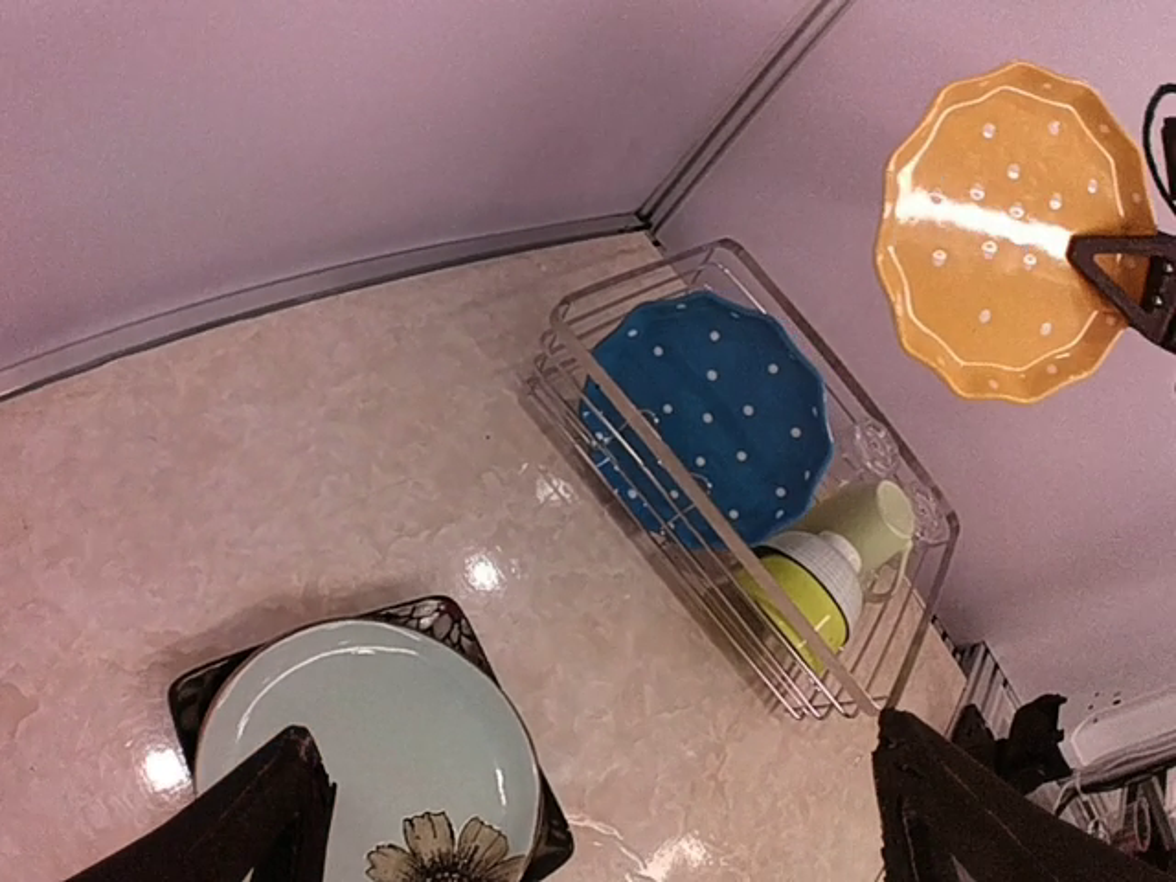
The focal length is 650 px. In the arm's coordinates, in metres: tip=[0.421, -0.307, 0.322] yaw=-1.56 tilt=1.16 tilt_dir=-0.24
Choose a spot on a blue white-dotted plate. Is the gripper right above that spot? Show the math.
Blue white-dotted plate: pixel (712, 368)
Spot straight below the gripper: (333, 813)
Gap right in the image ≈ 0.194 m
Gap up in the image ≈ 0.304 m
Image right, in the arm's axes = (cos(yaw), sin(yaw)) = (cos(-1.56), sin(-1.56)) = (0.011, -1.000)
Image up, in the arm's axes = (-sin(yaw), cos(yaw)) = (1.000, 0.011)
Move = gap right × image right + gap up × image up = 0.194 × (0.011, -1.000) + 0.304 × (1.000, 0.011) = (0.306, -0.191) m
Goal = tip + move = (0.421, -0.307) + (0.306, -0.191) = (0.727, -0.498) m
Length of the move = √(0.306² + (-0.191)²) = 0.361 m
Lined up (within 0.02 m)? 0.361 ≥ 0.02, so no
